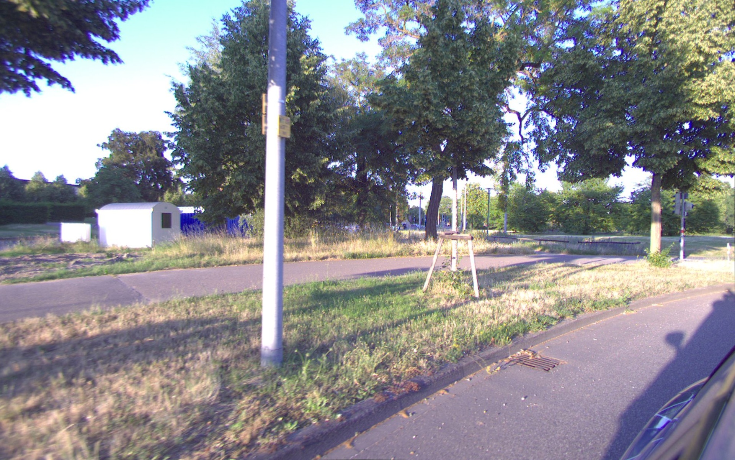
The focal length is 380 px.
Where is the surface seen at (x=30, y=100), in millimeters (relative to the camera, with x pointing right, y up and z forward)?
(-3601, 1307, 4124)

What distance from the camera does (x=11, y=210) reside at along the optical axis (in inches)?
1421

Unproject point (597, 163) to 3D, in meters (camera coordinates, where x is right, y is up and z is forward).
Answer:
(8.14, 2.05, 13.15)

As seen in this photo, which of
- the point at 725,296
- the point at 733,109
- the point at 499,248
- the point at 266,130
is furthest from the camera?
the point at 499,248

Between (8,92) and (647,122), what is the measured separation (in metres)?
14.3

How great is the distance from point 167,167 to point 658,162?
55.7ft

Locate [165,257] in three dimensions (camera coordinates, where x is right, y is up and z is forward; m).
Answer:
(-6.71, -1.04, 12.92)

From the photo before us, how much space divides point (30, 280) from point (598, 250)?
78.0 feet

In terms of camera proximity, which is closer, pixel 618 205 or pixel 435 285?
pixel 435 285

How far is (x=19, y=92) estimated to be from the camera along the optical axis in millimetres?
4004

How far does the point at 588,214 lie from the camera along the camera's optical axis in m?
54.1

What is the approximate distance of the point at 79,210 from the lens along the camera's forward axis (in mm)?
49294

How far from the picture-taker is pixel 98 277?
28.7ft

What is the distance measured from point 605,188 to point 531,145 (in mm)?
44402

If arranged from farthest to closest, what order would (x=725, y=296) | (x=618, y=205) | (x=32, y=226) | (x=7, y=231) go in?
1. (x=618, y=205)
2. (x=32, y=226)
3. (x=7, y=231)
4. (x=725, y=296)

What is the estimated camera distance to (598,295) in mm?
7714

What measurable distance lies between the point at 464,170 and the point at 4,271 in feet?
38.1

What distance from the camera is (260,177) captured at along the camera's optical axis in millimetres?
13574

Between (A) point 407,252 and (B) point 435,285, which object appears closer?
(B) point 435,285

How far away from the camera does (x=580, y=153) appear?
14.2m

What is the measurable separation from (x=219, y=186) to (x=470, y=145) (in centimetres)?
1190

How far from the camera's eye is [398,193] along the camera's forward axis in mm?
26073

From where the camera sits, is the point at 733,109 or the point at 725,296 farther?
the point at 733,109
